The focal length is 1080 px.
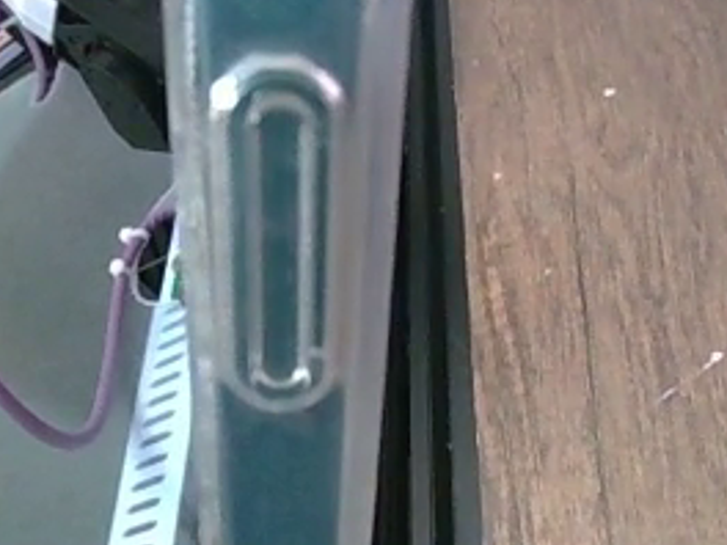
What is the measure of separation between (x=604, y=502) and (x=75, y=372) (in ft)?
0.999

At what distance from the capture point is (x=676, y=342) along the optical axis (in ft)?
1.156

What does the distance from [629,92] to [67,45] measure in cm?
22.8

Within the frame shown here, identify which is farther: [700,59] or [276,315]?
[700,59]

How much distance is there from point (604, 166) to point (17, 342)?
1.133ft

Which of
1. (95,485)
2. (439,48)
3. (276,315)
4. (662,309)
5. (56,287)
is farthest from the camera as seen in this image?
(56,287)

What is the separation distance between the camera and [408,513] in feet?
1.222

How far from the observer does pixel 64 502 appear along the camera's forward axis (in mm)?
482

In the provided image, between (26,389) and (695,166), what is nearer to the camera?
(695,166)

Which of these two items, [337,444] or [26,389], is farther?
[26,389]

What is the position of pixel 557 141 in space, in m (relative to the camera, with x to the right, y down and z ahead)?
(0.078, -0.053, 0.442)

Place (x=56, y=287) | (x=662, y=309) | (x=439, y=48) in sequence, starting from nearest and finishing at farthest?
(x=662, y=309)
(x=439, y=48)
(x=56, y=287)

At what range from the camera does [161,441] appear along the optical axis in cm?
46.6

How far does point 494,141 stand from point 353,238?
411mm

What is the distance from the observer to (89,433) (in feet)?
1.626

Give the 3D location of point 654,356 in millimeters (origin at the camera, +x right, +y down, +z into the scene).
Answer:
(93, 27, 354)

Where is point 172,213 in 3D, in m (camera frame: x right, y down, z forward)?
(-0.104, -0.032, 0.574)

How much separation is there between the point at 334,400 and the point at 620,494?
0.922 feet

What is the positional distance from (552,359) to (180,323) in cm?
20.4

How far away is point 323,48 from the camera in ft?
0.181

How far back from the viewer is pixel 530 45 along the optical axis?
1.613ft

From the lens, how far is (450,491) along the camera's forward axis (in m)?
0.368

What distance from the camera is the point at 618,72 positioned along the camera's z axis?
0.447 meters
